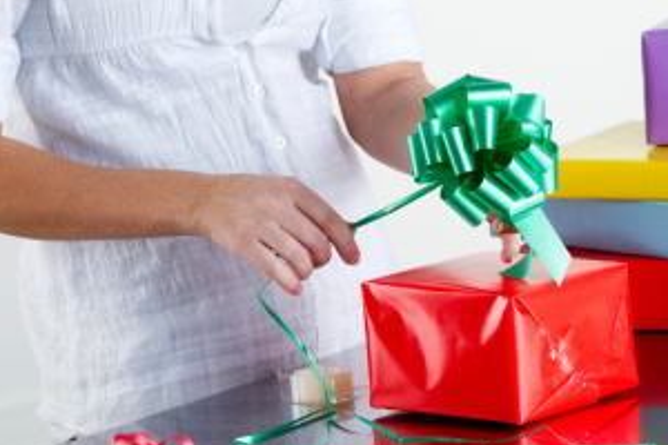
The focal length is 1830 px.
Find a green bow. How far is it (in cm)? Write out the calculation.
Position in the image: (490, 163)
Edges: (439, 90), (564, 274)
Size in pixels = √((564 − 439)² + (274 − 90)²) = 222 px
True size ≈ 16.5 cm
Distance = focal length × true size ÷ size in pixels = 1830 × 16.5 ÷ 222 = 136.0 cm
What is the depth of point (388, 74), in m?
1.89
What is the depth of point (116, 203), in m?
1.54
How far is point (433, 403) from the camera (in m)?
1.43
